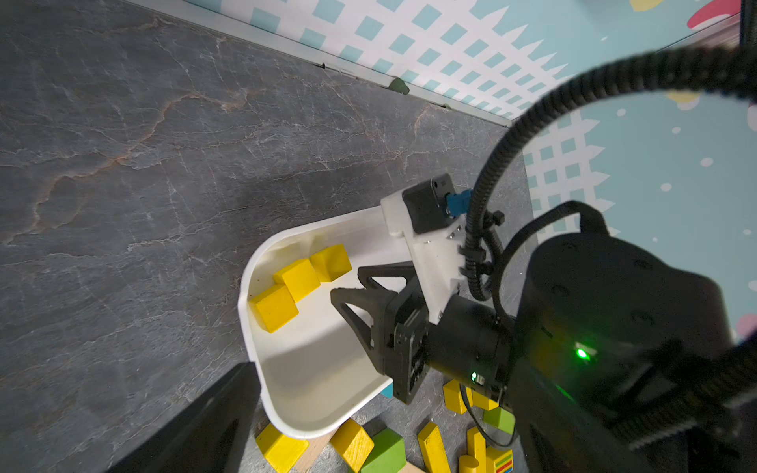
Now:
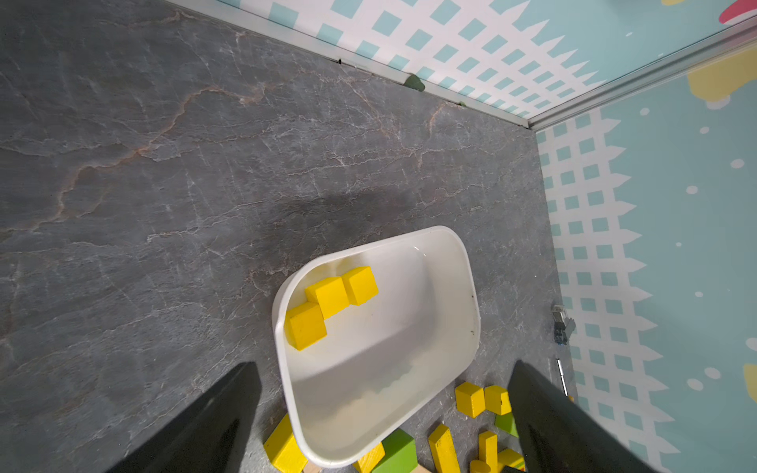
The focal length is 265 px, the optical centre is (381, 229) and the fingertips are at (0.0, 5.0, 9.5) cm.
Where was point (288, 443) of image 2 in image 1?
[279, 439]
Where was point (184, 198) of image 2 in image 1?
[166, 205]
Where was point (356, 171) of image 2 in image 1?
[341, 175]
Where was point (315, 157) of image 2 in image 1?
[299, 162]
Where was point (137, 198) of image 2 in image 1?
[116, 208]
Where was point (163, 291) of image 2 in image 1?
[145, 301]
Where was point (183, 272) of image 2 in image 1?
[166, 280]
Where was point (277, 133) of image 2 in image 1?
[260, 139]
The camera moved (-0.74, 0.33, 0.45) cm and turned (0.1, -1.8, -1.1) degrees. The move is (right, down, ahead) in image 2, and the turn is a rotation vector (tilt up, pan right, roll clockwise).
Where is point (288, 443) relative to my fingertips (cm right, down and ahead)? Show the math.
In image 1: (279, 439)
Lens distortion: small
With the camera's turn undone = (279, 439) rotated by (-0.1, 1.8, 1.1) degrees = (284, 435)
Parallax in y = 435 - 443 = -8 px, too small to triangulate
Estimated depth ~ 22.2 cm
Right of the camera ~ -7.9 cm
Down from the camera ~ 16.9 cm
Offset = (right, down, depth) - fingertips = (-7.9, 16.9, 22.2) - (0.0, 5.0, 9.5) = (-7.9, 11.9, 12.7) cm
Between the fingers? no
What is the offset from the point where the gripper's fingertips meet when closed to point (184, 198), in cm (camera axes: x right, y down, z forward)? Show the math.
In image 1: (166, 205)
Lens distortion: small
With the camera's turn undone = (166, 205) rotated by (-0.1, 1.8, 1.1) degrees = (180, 202)
Parallax in x = 180 - 184 = -4 px, too small to triangulate
Estimated depth ~ 22.5 cm
Right of the camera ~ -16.8 cm
Down from the camera ~ -2.5 cm
Offset = (right, down, depth) - fingertips = (-16.8, -2.5, 22.5) - (0.0, 5.0, 9.5) = (-16.8, -7.5, 13.0) cm
Between the fingers? no
